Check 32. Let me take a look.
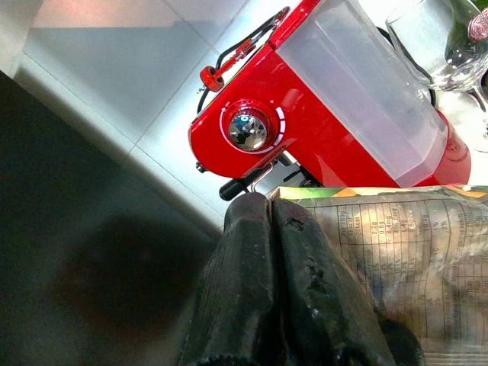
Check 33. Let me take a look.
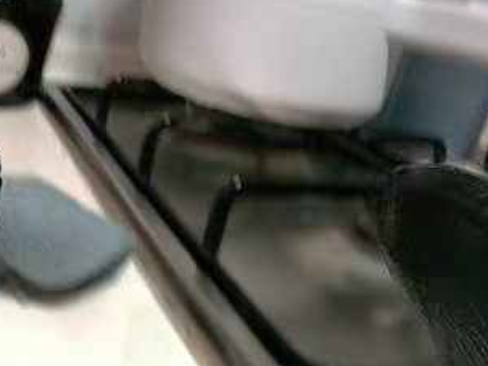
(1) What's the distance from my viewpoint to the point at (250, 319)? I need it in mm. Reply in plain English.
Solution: Roughly 267 mm.
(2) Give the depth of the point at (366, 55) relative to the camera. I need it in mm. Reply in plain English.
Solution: Depth: 438 mm.
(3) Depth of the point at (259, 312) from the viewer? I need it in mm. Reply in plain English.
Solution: 271 mm.
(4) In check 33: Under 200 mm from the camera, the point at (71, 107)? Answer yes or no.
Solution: no
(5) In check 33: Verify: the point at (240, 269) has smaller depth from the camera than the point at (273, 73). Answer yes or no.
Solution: yes
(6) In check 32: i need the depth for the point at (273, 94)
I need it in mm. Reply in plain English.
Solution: I'd estimate 316 mm.
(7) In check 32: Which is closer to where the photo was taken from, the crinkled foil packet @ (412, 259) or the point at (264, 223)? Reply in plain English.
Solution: The closer one is the point at (264, 223).
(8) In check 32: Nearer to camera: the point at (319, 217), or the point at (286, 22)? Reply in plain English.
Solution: Going with the point at (319, 217).
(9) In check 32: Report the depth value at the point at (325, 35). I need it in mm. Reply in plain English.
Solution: Estimated at 294 mm.
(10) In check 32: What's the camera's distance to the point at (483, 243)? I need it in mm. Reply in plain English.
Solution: About 110 mm from the camera.
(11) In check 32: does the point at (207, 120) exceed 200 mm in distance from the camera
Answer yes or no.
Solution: yes
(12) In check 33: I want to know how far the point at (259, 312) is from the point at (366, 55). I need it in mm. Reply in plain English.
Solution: Roughly 227 mm.
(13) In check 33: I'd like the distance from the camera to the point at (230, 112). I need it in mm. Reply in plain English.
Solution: 438 mm, roughly.
